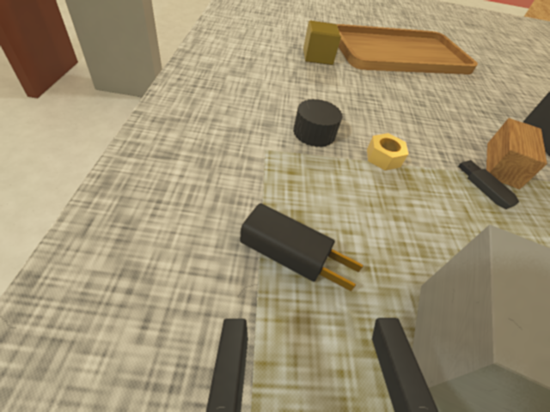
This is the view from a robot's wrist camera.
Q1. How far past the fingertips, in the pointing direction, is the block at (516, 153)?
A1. 14.3 cm

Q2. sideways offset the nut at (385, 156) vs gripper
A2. right by 6.7 cm

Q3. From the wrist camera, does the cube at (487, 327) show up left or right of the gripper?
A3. right

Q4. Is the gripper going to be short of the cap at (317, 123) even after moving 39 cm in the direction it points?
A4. no

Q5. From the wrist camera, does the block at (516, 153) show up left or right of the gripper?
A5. right

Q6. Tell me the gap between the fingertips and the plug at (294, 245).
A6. 5.5 cm

